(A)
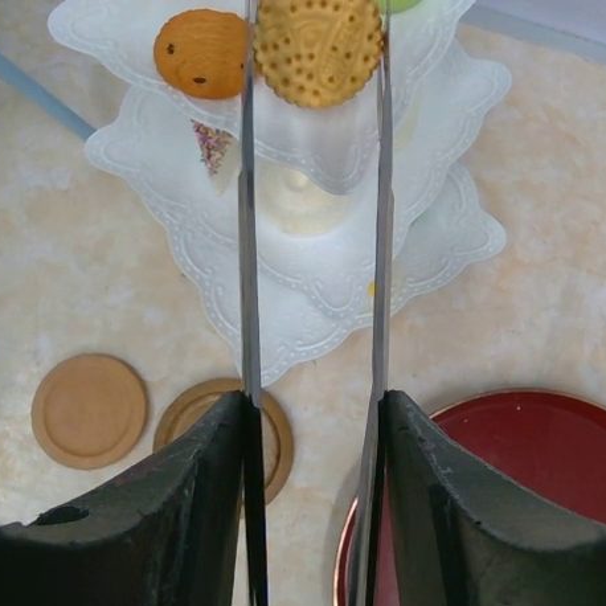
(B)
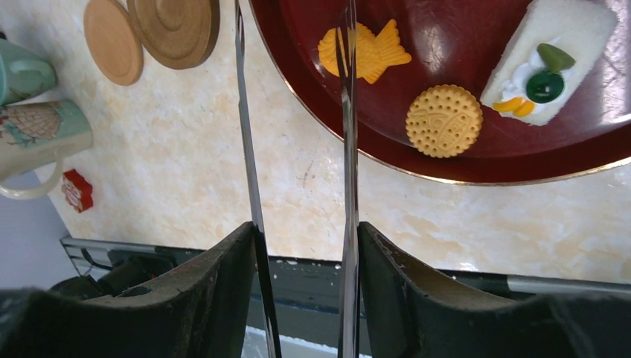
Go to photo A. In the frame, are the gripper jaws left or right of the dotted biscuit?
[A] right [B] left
A
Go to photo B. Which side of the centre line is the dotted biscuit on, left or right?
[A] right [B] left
A
